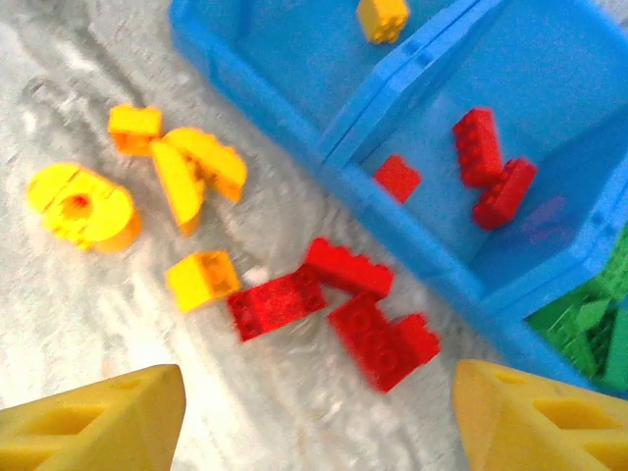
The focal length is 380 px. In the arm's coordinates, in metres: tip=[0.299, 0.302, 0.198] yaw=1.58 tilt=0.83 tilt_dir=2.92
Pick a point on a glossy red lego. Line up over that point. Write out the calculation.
Glossy red lego: pixel (343, 270)
Going straight down, the gripper lands at: (256, 382)
Offset right in the picture ≈ 0.055 m
Offset up in the picture ≈ 0.071 m
Picture right, in the arm's axes = (cos(yaw), sin(yaw)) = (cos(1.58), sin(1.58)) = (-0.009, 1.000)
Picture up, in the arm's axes = (-sin(yaw), cos(yaw)) = (-1.000, -0.009)
Move = offset right × picture right + offset up × picture up = 0.055 × (-0.009, 1.000) + 0.071 × (-1.000, -0.009) = (-0.071, 0.054) m
New position = tip + move = (0.299, 0.302) + (-0.071, 0.054) = (0.228, 0.356) m
Length of the move = √((-0.071)² + 0.054²) = 0.089 m
Lined up already (within 0.02 m)? 0.089 ≥ 0.02, so no
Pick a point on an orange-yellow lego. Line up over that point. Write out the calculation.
Orange-yellow lego: pixel (85, 210)
Going straight down, the gripper lands at: (256, 382)
Offset right in the picture ≈ -0.112 m
Offset up in the picture ≈ 0.101 m
Picture right, in the arm's axes = (cos(yaw), sin(yaw)) = (cos(1.58), sin(1.58)) = (-0.009, 1.000)
Picture up, in the arm's axes = (-sin(yaw), cos(yaw)) = (-1.000, -0.009)
Move = offset right × picture right + offset up × picture up = -0.112 × (-0.009, 1.000) + 0.101 × (-1.000, -0.009) = (-0.100, -0.113) m
New position = tip + move = (0.299, 0.302) + (-0.100, -0.113) = (0.199, 0.189) m
Length of the move = √((-0.100)² + (-0.113)²) = 0.151 m
Lined up already (within 0.02 m)? 0.151 ≥ 0.02, so no
